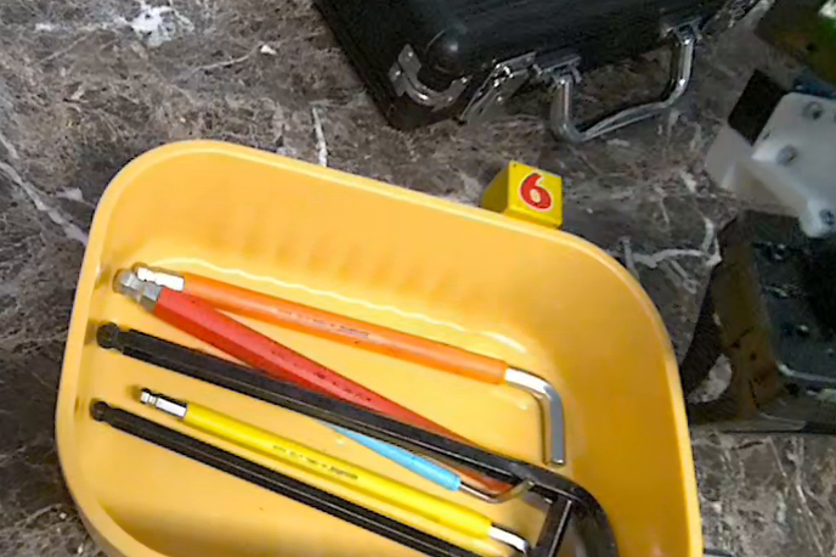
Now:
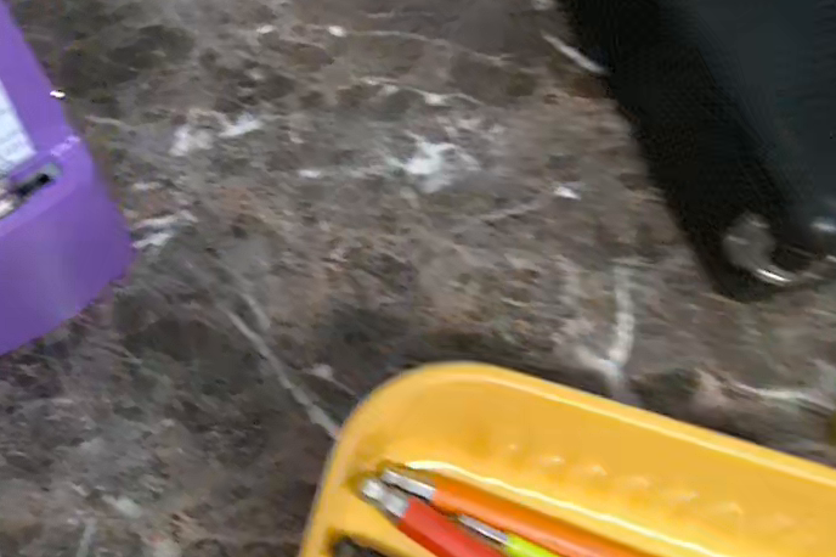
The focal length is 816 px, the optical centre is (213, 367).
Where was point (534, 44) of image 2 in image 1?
out of view
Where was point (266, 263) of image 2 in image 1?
[10, 102]
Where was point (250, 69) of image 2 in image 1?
out of view
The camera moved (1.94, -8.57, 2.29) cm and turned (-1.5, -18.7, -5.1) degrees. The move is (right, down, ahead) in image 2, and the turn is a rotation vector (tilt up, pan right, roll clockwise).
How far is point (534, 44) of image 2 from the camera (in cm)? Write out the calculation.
Match in image 1: out of view, so can't triangulate
Depth ≈ 40.7 cm
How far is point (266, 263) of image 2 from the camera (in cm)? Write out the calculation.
Match in image 1: (10, 102)
Lens distortion: small, but non-square pixels can throw off triangulation
Depth ≈ 37.0 cm
